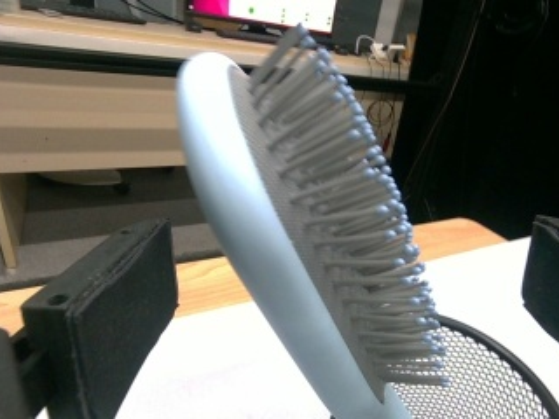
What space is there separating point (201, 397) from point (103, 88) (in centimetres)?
110.7

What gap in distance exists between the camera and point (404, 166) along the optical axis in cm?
138.7

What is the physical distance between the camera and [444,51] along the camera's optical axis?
120.1 cm

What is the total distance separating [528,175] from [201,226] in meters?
1.231

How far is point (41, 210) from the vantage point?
155.8cm

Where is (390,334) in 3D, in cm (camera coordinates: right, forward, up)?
(2.6, 8.7, -2.9)

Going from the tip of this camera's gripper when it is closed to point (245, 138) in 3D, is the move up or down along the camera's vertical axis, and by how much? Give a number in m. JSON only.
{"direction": "up", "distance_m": 0.021}

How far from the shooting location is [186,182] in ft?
6.374

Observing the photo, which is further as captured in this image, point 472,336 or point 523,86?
point 523,86

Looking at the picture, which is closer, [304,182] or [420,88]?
[304,182]

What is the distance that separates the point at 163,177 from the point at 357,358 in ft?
6.479

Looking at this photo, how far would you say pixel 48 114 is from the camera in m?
1.110

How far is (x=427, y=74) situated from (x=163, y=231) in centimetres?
132.6

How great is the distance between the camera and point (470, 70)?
1.200m

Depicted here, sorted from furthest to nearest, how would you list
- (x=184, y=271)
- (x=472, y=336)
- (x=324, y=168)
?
(x=184, y=271)
(x=472, y=336)
(x=324, y=168)

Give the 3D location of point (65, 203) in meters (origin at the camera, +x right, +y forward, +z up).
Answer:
(-0.878, 1.624, 0.025)

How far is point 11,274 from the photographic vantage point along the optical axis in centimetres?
121.6

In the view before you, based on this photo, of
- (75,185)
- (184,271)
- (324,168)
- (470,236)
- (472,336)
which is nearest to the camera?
(324,168)

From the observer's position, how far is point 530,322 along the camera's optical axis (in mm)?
334

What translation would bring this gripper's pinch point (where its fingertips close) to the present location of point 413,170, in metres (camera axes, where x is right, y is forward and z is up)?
(0.476, 1.253, 0.153)

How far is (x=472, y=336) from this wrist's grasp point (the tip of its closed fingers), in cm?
10.8

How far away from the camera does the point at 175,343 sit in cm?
27.4

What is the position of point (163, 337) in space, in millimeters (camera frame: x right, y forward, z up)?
(-82, 277, -92)

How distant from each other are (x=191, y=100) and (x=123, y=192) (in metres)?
1.815

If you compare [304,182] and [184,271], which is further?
[184,271]

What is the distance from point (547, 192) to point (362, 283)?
4.428 feet

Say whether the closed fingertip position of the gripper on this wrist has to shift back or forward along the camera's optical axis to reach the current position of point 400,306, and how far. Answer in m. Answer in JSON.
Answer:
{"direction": "back", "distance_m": 0.032}
